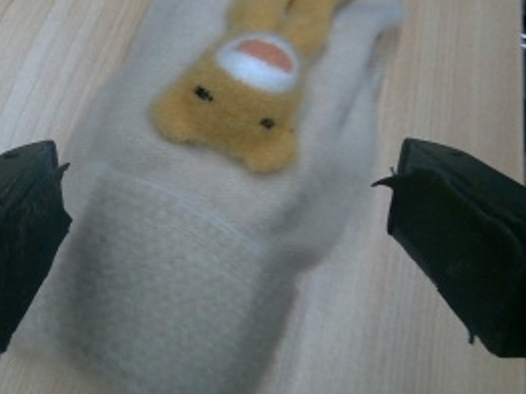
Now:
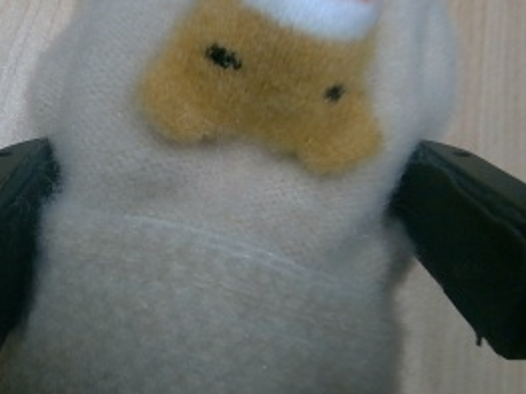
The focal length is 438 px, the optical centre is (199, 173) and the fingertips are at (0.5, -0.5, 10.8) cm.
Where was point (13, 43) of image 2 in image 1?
[80, 95]
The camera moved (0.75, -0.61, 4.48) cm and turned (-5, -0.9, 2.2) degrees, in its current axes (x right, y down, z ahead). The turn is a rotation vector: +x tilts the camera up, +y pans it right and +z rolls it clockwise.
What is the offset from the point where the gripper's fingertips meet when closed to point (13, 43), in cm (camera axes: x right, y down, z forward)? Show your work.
Same point in image 1: (80, 95)
Lens distortion: small
Without the rotation = (80, 95) rotated by (5, 0.9, -2.2) degrees = (81, 60)
Parallax in x = 81 - 13 = 68 px
Pixels from centre = 81 - 199 = -118 px
Depth = (focal length * move right - pixels from centre * move ahead) / parallax = (438 * 0.75 - (-118) * 4.48) / 68 = (328.5 - (-528.64)) / 68 = 857.14 / 68 = 12.6 cm
Right of the camera = (x - centre x) * depth / focal length = (13 - 199) * 12.6 / 438 = -5.4 cm
Down from the camera = (y - centre y) * depth / focal length = (43 - 173) * 12.6 / 438 = -3.7 cm
Offset = (right, down, depth) - fingertips = (-5.4, -3.7, 12.6) - (0.5, -0.5, 10.8) = (-5.9, -3.2, 1.8) cm
Between the fingers? no
